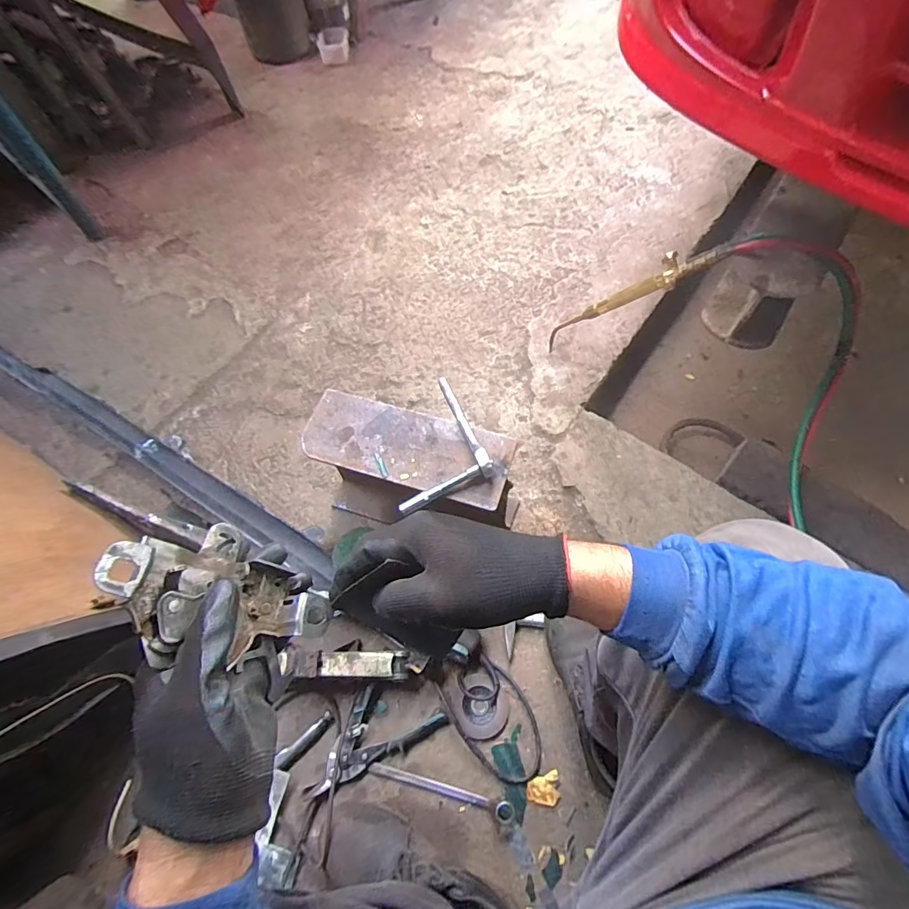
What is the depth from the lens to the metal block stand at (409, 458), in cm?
81.3
